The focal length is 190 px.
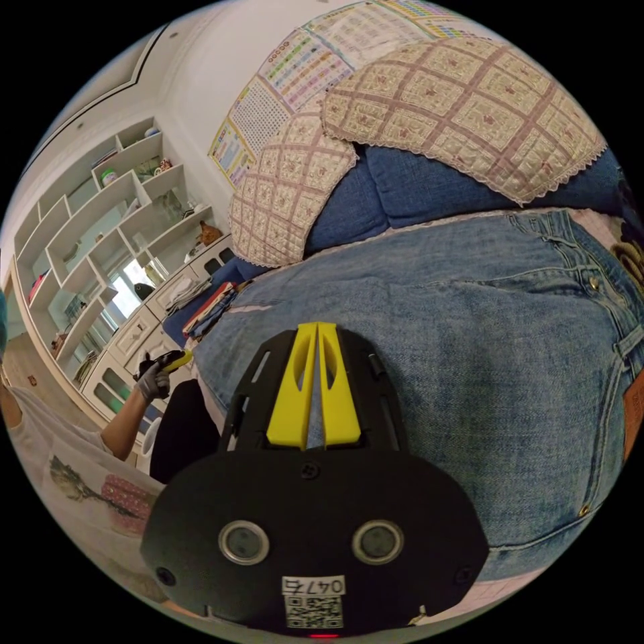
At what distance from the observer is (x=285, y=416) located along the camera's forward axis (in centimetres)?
6.7

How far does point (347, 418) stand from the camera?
66 mm

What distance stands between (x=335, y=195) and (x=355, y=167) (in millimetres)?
126

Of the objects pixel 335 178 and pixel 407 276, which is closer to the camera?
pixel 407 276

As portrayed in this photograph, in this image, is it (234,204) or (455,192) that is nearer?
(455,192)

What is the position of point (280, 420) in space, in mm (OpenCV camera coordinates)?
(-15, 35, 65)

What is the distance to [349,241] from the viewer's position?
0.66 meters

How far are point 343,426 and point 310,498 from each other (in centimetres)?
2.9

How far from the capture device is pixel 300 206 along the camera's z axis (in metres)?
0.67

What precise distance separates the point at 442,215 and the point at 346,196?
32.3 centimetres

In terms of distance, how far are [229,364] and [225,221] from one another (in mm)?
1788

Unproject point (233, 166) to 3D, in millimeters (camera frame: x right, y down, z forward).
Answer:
(-801, -1455, 1243)

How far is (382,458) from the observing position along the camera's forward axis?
0.05 metres

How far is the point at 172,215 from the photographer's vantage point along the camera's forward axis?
177.4cm

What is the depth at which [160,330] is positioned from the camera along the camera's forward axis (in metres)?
1.25

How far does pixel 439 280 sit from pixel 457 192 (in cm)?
32.7

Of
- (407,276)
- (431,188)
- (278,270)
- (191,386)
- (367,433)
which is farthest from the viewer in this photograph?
(278,270)

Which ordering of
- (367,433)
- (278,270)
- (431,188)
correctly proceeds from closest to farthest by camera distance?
(367,433) < (431,188) < (278,270)

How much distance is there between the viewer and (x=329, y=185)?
0.56m

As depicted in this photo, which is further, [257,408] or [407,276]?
[407,276]

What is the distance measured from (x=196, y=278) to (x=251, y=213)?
36.74 inches

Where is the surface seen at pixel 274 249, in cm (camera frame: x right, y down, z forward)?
(-22.9, -38.0, 87.7)

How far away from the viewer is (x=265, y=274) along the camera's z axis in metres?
1.07
